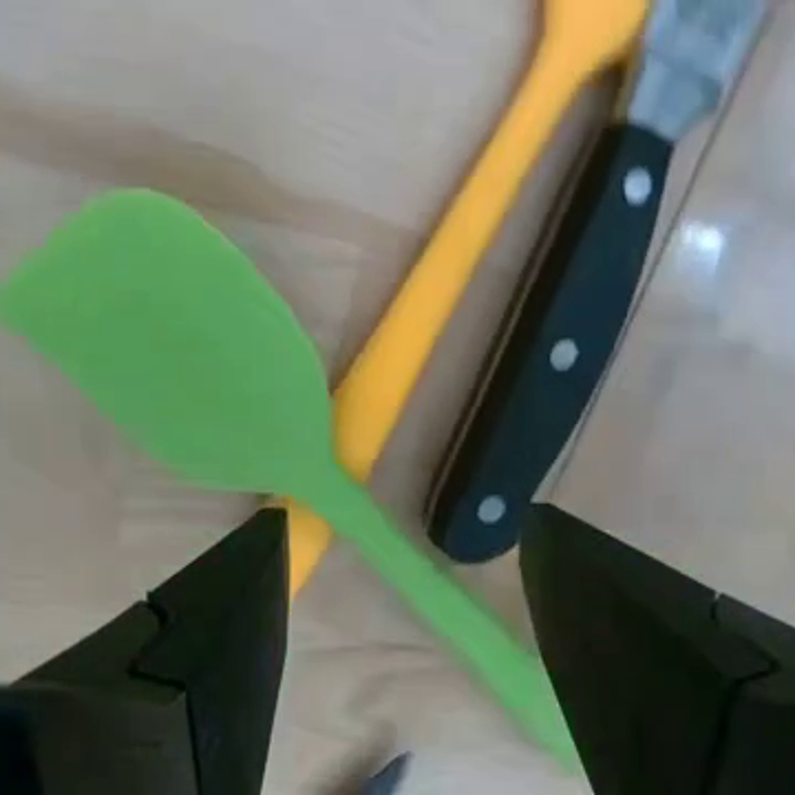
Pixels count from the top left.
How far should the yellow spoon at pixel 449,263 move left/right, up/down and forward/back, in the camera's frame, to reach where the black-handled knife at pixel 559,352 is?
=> 2.3 centimeters right, 1.7 centimeters down, 0.3 centimeters forward
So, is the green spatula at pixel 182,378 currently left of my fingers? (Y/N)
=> Y
